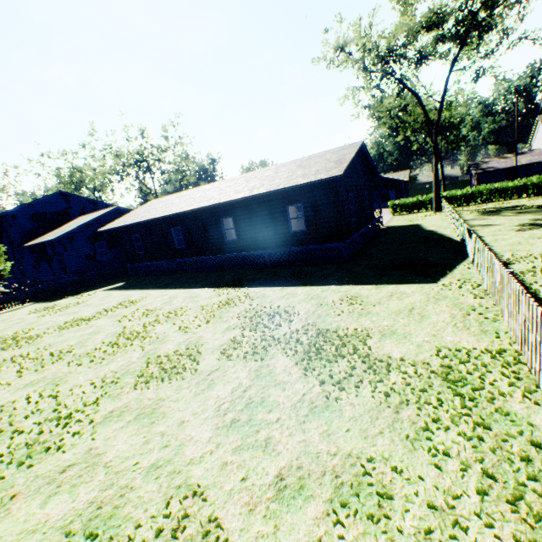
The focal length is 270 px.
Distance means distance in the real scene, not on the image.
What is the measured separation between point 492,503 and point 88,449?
586cm

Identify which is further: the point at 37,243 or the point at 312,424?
the point at 37,243

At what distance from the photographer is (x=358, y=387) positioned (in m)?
4.96

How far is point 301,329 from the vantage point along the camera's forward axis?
7637 mm

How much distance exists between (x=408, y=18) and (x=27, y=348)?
35.7 metres

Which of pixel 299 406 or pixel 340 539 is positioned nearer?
pixel 340 539

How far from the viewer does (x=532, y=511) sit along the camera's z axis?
2.73 meters

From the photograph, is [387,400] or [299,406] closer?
[387,400]

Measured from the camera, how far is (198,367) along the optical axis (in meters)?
6.72

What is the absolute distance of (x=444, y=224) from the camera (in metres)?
21.1

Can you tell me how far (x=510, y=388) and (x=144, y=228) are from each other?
23720mm

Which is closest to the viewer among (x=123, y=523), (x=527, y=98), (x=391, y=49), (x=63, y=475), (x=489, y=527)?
(x=489, y=527)

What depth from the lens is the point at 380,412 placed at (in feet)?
14.2

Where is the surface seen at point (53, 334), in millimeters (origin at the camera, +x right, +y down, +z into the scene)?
(-9412, 2734, 11742)

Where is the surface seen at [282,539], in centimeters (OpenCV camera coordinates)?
(12, 288, 291)

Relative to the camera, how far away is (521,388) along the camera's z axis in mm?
4289

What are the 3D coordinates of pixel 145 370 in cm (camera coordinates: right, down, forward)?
(-322, 255, 694)

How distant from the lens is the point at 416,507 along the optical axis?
297 centimetres

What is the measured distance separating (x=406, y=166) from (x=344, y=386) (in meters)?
86.7

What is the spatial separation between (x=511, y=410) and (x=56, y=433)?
779cm

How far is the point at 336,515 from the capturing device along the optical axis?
303 cm

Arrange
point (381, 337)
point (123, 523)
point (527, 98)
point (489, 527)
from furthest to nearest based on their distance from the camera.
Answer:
point (527, 98) > point (381, 337) > point (123, 523) > point (489, 527)

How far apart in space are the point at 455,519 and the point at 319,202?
1361 centimetres
